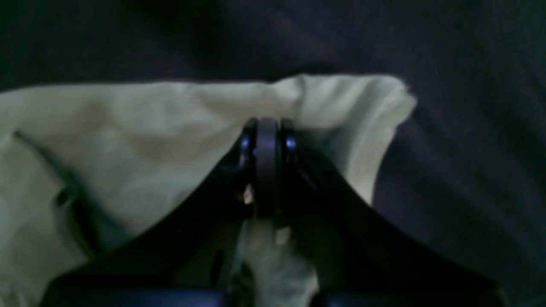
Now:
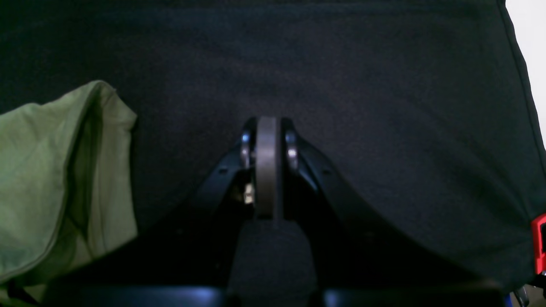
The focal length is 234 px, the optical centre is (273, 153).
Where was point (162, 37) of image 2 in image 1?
out of view
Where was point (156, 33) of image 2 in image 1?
out of view
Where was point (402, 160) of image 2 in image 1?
[498, 194]
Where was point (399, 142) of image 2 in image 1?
[503, 168]
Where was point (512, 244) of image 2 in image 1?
out of view
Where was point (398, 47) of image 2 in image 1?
out of view
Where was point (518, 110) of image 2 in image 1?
out of view
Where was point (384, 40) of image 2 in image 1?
out of view
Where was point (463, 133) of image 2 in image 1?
out of view
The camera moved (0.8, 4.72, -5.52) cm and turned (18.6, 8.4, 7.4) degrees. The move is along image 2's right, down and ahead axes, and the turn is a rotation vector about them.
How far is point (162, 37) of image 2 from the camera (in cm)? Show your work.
In image 1: out of view, so can't triangulate
Estimated depth ≈ 18.2 cm
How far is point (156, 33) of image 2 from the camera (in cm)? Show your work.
In image 1: out of view, so can't triangulate
Estimated depth ≈ 18.1 cm
